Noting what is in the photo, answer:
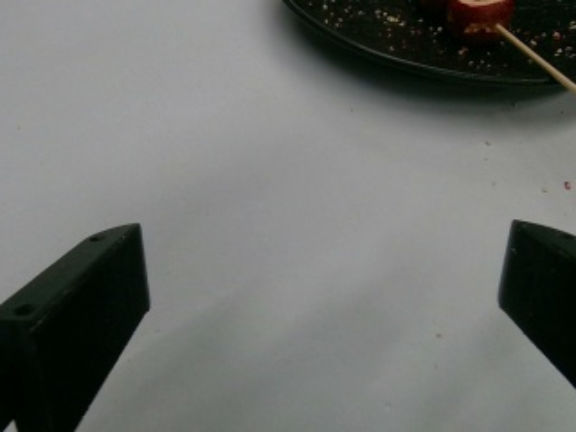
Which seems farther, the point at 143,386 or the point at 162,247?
the point at 162,247

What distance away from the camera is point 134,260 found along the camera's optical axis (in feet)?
0.282

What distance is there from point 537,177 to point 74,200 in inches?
7.38

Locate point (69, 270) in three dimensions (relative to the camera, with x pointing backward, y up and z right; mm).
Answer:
(-67, -10, -38)

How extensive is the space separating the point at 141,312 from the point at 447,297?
3.82 inches

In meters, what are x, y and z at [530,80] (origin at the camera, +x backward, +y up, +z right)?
(-0.163, 0.057, 0.101)

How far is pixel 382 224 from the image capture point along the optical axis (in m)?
0.147

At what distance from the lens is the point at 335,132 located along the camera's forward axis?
174 millimetres

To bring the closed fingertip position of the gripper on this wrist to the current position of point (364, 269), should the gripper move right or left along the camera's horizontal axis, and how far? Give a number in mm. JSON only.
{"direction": "right", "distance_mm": 19}

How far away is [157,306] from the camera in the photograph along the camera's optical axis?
12.7 cm

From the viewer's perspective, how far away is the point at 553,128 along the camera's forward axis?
0.180 m

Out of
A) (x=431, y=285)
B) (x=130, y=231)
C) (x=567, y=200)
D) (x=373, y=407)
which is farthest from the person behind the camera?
(x=567, y=200)

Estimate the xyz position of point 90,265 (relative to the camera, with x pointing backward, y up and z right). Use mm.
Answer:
(-69, -9, -35)

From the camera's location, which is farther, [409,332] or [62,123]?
[62,123]

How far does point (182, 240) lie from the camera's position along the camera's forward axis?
14.1 centimetres

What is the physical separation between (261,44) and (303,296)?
0.480ft

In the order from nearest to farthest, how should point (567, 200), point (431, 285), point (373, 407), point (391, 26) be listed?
1. point (373, 407)
2. point (431, 285)
3. point (567, 200)
4. point (391, 26)

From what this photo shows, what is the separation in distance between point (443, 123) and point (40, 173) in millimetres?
176

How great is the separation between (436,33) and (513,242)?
0.156 meters

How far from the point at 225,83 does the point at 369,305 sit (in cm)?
12.7

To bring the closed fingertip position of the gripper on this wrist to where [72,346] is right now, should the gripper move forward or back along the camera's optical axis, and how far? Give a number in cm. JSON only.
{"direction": "back", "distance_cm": 5.1}

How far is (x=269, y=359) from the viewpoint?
0.119 meters

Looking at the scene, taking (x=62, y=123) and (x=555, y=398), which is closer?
(x=555, y=398)

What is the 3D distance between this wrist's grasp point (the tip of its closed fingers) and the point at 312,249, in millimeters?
27

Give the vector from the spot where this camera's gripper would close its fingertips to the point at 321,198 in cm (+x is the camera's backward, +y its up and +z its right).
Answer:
(-3.9, 1.4, 0.5)

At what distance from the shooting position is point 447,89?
0.633 feet

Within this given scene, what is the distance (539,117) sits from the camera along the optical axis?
184mm
